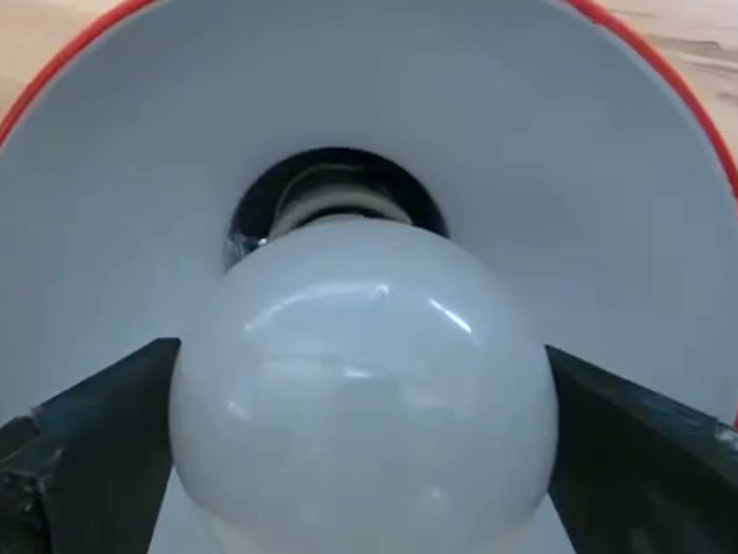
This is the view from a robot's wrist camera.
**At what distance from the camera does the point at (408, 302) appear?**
Seen from the camera, the point at (408, 302) lies at a depth of 0.084 m.

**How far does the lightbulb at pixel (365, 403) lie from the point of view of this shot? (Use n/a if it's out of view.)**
The lightbulb at pixel (365, 403) sits 0.080 m from the camera.

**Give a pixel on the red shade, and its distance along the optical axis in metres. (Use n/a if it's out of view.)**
(630, 169), 0.105 m

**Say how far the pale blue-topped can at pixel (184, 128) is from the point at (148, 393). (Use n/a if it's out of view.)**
n/a

